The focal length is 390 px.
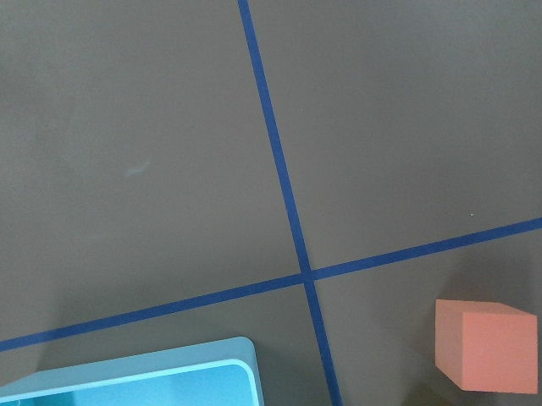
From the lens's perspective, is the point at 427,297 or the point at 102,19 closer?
the point at 427,297

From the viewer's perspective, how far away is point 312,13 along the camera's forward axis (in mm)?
401

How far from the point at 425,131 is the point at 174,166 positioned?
9.96 inches

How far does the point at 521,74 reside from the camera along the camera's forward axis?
39.0cm

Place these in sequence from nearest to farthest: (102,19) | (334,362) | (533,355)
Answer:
(533,355), (334,362), (102,19)

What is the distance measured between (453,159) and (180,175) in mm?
271

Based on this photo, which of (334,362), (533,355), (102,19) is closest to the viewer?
(533,355)

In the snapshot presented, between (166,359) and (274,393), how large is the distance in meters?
0.12

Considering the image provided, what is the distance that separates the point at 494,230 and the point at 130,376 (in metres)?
0.35

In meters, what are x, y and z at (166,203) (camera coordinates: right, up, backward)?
(-0.105, 0.001, -0.396)

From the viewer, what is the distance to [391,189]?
388 millimetres

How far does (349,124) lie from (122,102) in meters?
0.23

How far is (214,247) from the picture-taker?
391mm

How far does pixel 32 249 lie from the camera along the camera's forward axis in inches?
15.65

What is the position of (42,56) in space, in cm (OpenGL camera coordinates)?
(-23.9, 15.5, -40.9)

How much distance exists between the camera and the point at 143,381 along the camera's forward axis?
15.15 inches

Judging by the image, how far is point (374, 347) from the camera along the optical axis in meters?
0.38

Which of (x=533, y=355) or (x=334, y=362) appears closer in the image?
(x=533, y=355)

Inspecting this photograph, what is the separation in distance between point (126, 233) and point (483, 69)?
39.3cm

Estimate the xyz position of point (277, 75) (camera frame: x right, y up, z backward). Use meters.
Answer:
(0.006, 0.131, -0.399)

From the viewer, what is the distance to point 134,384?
0.39m

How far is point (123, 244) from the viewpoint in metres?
0.40

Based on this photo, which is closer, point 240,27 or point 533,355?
point 533,355
